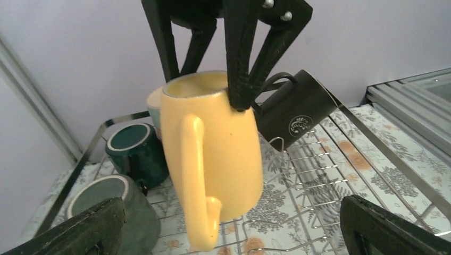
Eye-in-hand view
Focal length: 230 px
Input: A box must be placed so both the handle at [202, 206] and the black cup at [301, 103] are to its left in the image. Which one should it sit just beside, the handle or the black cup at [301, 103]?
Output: the black cup
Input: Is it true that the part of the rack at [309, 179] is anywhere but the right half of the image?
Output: no
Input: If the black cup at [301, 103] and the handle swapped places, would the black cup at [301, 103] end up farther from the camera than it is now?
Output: no
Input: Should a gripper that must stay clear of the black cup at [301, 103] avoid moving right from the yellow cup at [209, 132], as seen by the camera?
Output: yes
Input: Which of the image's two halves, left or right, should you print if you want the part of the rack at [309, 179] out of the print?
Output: left
